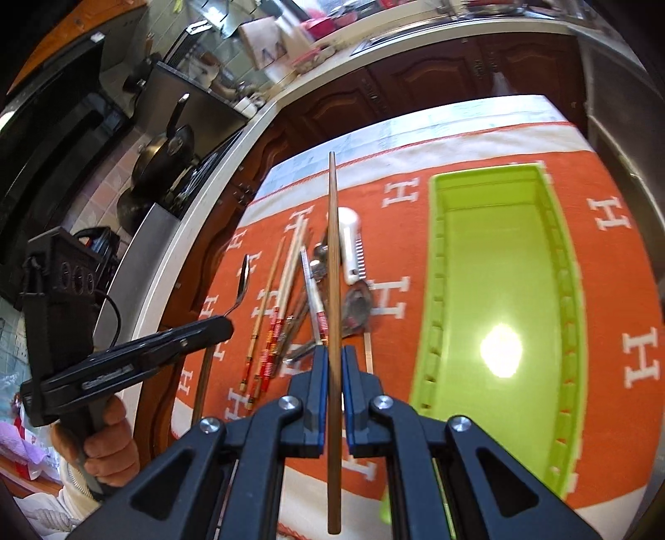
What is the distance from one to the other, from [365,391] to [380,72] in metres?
0.860

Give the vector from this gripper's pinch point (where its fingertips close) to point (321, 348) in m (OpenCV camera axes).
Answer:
(-0.007, -0.009, -0.017)

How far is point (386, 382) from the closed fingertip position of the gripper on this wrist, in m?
0.103

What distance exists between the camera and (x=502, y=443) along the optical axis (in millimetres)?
129

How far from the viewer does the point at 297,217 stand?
0.409 metres

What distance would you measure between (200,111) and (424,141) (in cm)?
83.3

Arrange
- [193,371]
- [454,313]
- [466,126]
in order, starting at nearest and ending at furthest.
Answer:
[454,313] → [466,126] → [193,371]

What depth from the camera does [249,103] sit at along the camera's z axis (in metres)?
0.751

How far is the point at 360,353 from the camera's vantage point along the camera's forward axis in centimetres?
23.6

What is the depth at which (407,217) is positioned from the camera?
28.1 centimetres

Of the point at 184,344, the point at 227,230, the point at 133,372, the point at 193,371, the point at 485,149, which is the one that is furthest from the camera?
the point at 227,230

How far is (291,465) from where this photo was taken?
0.211 m

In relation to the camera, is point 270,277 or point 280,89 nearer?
point 270,277

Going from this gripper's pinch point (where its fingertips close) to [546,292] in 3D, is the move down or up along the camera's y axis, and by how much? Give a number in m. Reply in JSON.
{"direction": "up", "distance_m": 0.031}

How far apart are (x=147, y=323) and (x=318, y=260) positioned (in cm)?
38.1

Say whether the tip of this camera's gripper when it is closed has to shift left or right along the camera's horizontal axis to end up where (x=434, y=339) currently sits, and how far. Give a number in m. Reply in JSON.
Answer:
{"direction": "right", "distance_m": 0.072}

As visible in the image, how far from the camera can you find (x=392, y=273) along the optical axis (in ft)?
0.848

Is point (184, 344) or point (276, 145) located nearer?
point (184, 344)

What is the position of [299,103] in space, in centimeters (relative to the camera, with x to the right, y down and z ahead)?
(-12.2, -64.7, 72.7)

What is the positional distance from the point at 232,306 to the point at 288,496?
0.976ft

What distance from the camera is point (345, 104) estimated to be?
2.319ft

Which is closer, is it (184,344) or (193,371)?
(184,344)

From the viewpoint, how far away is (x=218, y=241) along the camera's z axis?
0.582 meters

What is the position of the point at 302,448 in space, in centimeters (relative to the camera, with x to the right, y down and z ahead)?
(-0.9, 4.9, 6.5)

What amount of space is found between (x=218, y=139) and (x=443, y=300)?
3.501 feet

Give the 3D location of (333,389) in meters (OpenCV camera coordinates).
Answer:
(0.000, 0.043, 0.101)

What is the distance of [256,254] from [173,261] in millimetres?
209
